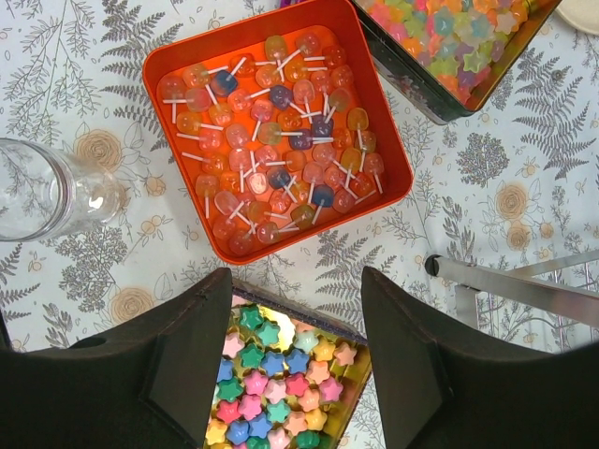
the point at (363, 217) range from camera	0.377 m
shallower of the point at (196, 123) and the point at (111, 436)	the point at (111, 436)
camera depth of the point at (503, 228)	0.407 m
